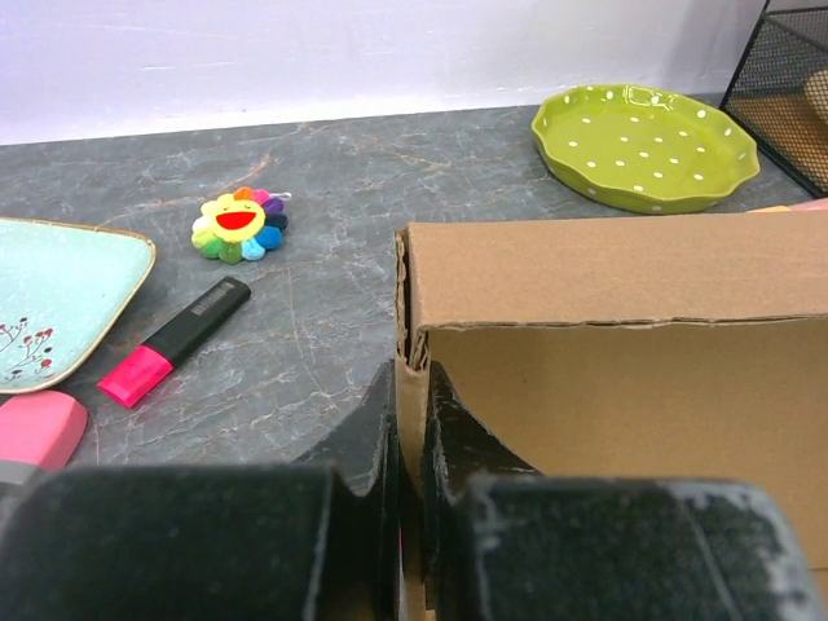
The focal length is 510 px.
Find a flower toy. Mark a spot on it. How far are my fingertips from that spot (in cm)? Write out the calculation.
Where the fingertips would meet: pixel (415, 375), depth ≈ 14.9 cm
Flower toy: pixel (242, 225), depth ≈ 37.5 cm
Forward = object depth − fingertip depth = 37.5 − 14.9 = 22.6 cm
Right of the fingertips ≈ -13.1 cm
Down from the fingertips ≈ -8.2 cm
Straight-line distance = √(forward² + right² + down²) = √(22.6² + (-13.1)² + (-8.2)²) = 27.4 cm
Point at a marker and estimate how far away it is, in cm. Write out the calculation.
Location: (174, 343)
Opposite edges: (112, 396), (243, 284)
Span in pixels = √((243 − 112)² + (396 − 284)²) = 172 px
True span ≈ 10.5 cm
Depth = focal length × true span ÷ span in pixels = 510 × 10.5 ÷ 172 = 31.1 cm
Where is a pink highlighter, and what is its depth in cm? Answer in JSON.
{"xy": [42, 423], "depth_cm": 26.3}
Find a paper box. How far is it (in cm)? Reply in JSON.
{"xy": [616, 346], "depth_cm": 17.2}
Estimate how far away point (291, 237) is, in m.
0.392
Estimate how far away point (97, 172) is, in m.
0.448
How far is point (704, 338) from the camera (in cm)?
17.3
